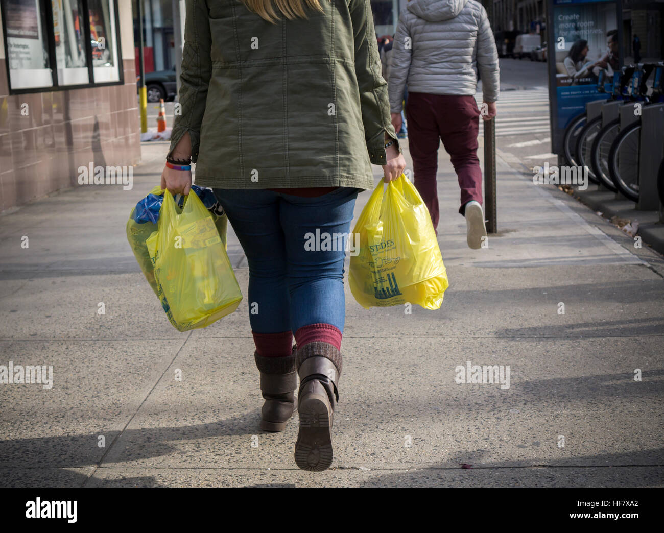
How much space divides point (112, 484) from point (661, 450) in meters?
1.90

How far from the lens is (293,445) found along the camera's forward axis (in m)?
3.00

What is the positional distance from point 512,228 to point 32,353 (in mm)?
4161

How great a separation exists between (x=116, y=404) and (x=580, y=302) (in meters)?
2.72

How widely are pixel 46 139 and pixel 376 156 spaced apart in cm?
694

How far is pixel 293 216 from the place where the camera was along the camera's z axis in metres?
2.63

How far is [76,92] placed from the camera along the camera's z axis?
389 inches

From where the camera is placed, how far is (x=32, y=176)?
8.59 metres

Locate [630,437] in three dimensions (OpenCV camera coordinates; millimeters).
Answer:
(1096, 629, 3006)

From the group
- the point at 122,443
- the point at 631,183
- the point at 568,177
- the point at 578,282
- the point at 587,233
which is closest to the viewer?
the point at 122,443

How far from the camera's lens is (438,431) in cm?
312

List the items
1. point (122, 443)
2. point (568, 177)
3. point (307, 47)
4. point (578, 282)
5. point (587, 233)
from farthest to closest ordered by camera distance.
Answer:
point (568, 177) → point (587, 233) → point (578, 282) → point (122, 443) → point (307, 47)

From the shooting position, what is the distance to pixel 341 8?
2584mm

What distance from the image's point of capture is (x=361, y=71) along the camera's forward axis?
9.00ft

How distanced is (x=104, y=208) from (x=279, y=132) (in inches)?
242

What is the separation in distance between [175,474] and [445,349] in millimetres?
1685

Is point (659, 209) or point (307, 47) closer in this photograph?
point (307, 47)

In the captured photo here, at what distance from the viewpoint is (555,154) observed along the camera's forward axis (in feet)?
34.6

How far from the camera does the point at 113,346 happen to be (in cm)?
420

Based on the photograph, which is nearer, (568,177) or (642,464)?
(642,464)

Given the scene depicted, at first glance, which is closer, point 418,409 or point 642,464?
point 642,464

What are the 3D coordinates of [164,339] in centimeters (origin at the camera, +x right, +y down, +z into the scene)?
(-88, 38, 431)

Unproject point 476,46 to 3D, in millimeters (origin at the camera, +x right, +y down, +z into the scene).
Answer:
(1037, -1575, 5867)
